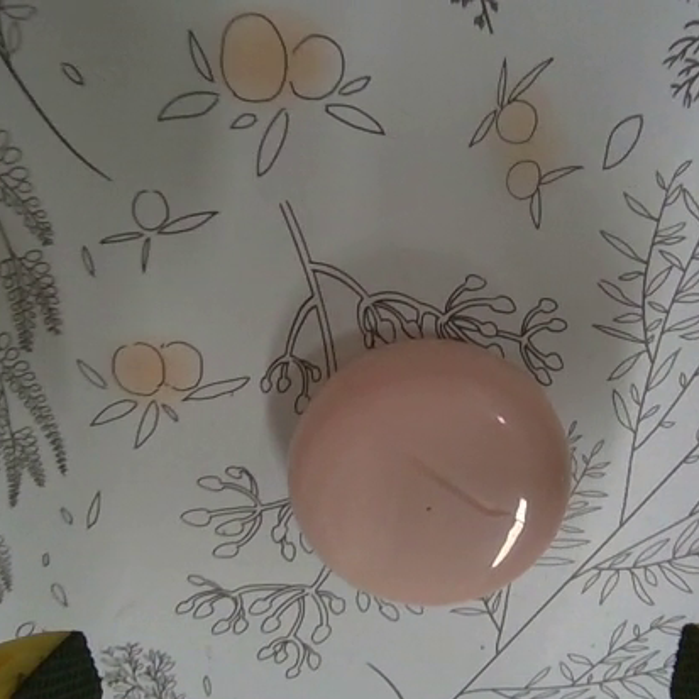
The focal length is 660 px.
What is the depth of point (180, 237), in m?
0.115
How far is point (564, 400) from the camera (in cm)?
12.4
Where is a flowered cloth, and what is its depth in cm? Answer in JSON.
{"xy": [87, 205], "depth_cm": 11.4}
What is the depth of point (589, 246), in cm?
11.4
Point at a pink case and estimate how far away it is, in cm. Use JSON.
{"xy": [429, 469], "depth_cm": 11.2}
